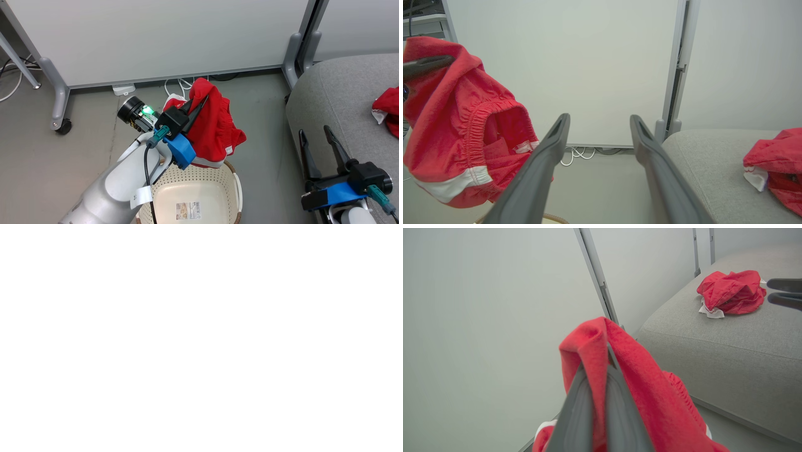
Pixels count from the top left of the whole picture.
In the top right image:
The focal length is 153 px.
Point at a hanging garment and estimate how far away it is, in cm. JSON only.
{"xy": [450, 124], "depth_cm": 14.7}
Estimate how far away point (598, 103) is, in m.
0.734
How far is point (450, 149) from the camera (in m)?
0.141
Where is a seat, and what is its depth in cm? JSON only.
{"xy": [702, 162], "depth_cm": 32.9}
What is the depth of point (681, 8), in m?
0.551
